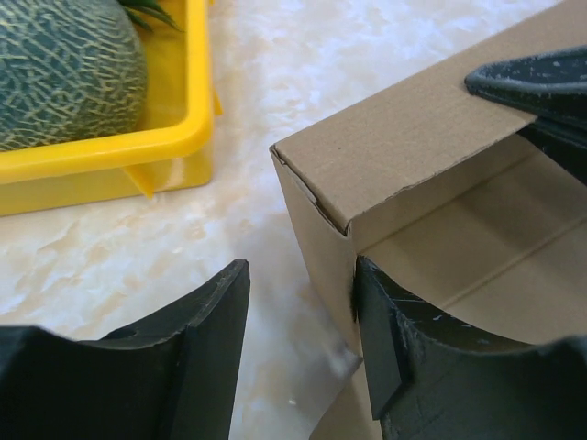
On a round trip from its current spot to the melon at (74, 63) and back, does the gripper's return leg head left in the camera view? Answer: no
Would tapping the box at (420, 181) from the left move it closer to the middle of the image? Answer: no
